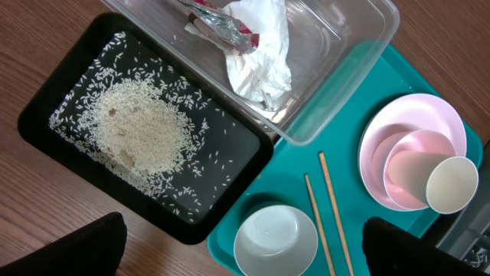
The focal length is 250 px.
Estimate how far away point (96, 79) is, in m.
0.324
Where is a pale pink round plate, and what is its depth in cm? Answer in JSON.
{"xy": [419, 111], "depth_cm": 38.7}
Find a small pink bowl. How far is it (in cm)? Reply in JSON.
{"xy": [426, 141], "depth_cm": 36.3}
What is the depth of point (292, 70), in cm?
35.6
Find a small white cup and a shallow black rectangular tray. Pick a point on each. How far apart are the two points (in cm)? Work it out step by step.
Small white cup: at (436, 176), depth ≈ 31.3 cm
Shallow black rectangular tray: at (111, 23), depth ≈ 31.5 cm
Gap across the image ≈ 45.9 cm
Depth gap = 31.5 - 31.3 = 0.2 cm
Total distance = √(gap across the image² + depth gap²) = √(45.9² + 0.2²) = 45.9 cm
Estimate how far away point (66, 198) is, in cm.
34.1
